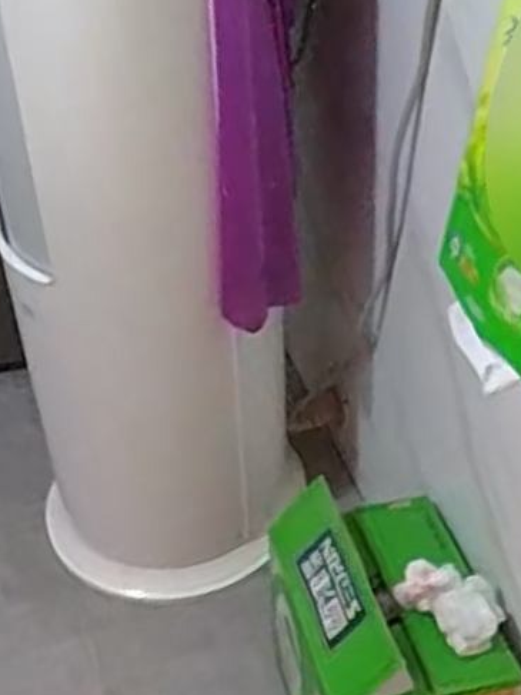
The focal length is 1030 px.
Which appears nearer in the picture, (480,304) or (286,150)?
(480,304)

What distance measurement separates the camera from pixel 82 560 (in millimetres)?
1514

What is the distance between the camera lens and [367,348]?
143.2cm

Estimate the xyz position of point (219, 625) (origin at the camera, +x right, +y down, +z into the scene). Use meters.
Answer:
(-0.057, 0.388, 1.435)

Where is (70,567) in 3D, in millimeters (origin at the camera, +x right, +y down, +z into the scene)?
(-277, 322, 1513)

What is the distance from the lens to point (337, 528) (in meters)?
1.147

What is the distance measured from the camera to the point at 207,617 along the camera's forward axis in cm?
144.8

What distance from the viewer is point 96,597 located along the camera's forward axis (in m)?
1.481

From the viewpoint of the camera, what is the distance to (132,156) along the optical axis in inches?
48.57

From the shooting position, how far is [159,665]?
1397 mm

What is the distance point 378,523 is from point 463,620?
193 millimetres

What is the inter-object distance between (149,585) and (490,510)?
1.837 feet

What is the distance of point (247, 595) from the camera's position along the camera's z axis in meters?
1.465

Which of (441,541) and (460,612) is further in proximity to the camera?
(441,541)

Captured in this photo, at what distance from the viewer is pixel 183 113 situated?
118.2 centimetres

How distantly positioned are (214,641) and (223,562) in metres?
0.120

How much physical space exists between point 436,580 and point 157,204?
0.547 metres

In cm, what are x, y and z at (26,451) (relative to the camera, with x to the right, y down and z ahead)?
(-37.6, 16.8, 166.7)

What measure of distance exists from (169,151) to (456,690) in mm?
681

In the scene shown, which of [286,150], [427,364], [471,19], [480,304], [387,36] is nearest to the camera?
[480,304]

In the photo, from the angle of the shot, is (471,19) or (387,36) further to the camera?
(387,36)

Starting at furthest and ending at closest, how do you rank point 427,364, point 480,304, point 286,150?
1. point 427,364
2. point 286,150
3. point 480,304

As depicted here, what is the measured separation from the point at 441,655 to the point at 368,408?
487 mm
